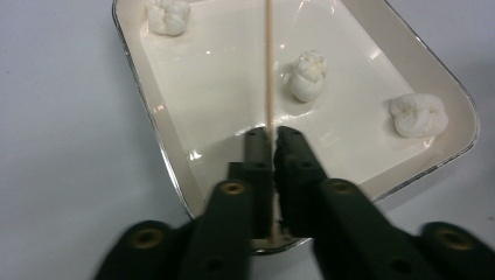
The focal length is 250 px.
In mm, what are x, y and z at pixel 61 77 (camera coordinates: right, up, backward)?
(-93, 31, -125)

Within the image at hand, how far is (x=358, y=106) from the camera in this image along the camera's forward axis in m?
0.139

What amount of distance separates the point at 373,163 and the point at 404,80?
6.1 cm

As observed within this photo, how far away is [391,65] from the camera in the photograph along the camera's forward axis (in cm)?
15.3

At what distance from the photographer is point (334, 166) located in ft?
0.401

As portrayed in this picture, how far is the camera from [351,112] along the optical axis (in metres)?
0.137

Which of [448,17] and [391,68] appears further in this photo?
[448,17]

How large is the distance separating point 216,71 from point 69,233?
0.321ft

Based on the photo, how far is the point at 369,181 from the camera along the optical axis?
0.399ft

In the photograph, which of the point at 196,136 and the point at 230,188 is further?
the point at 196,136

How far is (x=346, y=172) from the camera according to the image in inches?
4.80

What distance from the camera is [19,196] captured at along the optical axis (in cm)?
10.0

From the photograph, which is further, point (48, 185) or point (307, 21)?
point (307, 21)

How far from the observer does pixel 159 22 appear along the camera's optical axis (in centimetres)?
13.9

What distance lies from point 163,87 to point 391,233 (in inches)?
4.50

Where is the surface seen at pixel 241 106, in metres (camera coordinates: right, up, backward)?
(-0.003, 0.017, -0.129)

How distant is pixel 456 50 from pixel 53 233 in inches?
9.85
